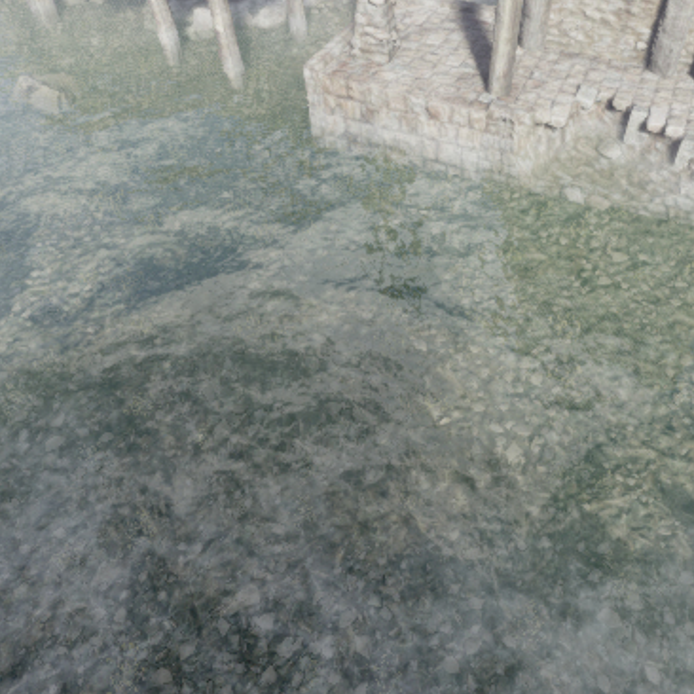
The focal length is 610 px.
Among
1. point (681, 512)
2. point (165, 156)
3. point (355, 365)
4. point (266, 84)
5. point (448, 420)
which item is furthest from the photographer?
point (266, 84)

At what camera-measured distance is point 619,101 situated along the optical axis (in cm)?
1012

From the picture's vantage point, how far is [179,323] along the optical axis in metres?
9.97

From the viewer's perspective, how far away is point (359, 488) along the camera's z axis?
774 centimetres

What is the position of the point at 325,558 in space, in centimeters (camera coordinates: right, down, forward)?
(-19, 240, 723)

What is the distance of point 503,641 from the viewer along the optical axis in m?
6.36

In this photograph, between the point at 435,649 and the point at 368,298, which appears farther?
the point at 368,298

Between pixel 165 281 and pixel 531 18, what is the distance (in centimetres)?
838

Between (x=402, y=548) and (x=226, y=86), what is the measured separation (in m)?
11.7

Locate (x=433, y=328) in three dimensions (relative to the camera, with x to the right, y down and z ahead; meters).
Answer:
(1.37, -0.29, 9.23)

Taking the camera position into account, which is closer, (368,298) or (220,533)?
(220,533)

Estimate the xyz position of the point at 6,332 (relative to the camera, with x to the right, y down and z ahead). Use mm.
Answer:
(-5095, -264, 10278)

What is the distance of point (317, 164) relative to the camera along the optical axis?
12221 mm

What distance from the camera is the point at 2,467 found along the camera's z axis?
8.63 meters

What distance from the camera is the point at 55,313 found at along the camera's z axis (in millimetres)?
10410

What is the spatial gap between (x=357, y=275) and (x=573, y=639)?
6165mm

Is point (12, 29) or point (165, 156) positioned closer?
point (165, 156)

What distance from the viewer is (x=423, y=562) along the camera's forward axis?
702cm

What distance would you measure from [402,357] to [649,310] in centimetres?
390

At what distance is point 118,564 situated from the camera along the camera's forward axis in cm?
755

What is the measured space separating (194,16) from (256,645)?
15.2m

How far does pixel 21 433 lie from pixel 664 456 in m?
8.44

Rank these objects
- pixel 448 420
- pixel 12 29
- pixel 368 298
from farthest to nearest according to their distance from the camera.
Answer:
pixel 12 29
pixel 368 298
pixel 448 420
